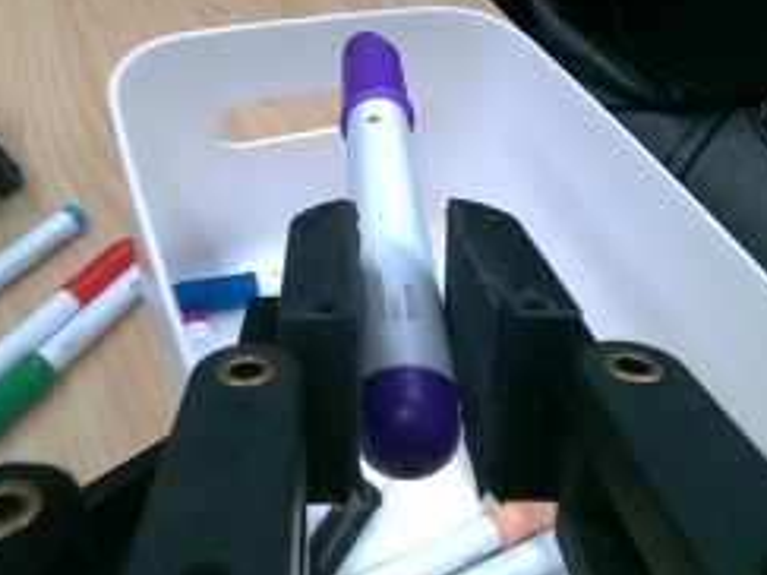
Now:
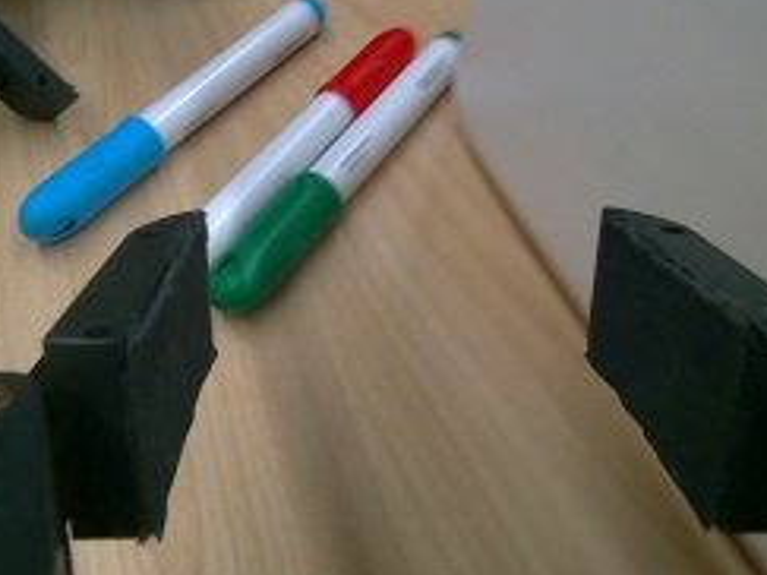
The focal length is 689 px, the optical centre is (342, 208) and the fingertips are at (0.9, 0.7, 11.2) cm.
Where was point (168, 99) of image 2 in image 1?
out of view
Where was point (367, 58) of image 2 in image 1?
[100, 263]
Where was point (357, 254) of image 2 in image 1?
[64, 407]
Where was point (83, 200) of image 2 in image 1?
out of view
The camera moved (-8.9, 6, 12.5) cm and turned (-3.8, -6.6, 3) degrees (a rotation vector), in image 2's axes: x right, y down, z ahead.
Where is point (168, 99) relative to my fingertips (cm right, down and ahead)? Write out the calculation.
Match in image 1: out of view, so can't triangulate
Depth by eye ≈ 21.7 cm
Right of the camera = (x - centre x) × depth / focal length = (168 - 342) × 21.7 / 689 = -5.5 cm
Down from the camera = (y - centre y) × depth / focal length = (99 - 208) × 21.7 / 689 = -3.4 cm
From the fingertips = (right, down, depth) - fingertips = (-5.5, -3.4, 21.7) - (0.9, 0.7, 11.2) = (-6.4, -4.1, 10.5) cm
Is that point where the fingertips would close? no
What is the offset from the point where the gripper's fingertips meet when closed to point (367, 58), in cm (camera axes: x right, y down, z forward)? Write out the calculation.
Match in image 1: (100, 263)
Lens distortion: small
Without the rotation = (100, 263) rotated by (3.8, 6.6, -3) degrees = (189, 226)
Shift in x = 189 - 367 = -178 px
Pixels from centre = 189 - 342 = -153 px
Depth = (focal length × move right - pixels from centre × move ahead) / shift = (689 × (-8.9) - (-153) × 12.5) / (-178) = (-6132.1 - (-1912.5)) / (-178) = -4219.6 / (-178) = 23.7 cm
Right of the camera = (x - centre x) × depth / focal length = (367 - 342) × 23.7 / 689 = 0.9 cm
Down from the camera = (y - centre y) × depth / focal length = (58 - 208) × 23.7 / 689 = -5.2 cm
From the fingertips = (right, down, depth) - fingertips = (0.9, -5.2, 23.7) - (0.9, 0.7, 11.2) = (0.0, -5.9, 12.5) cm
Is that point where the fingertips would close? no
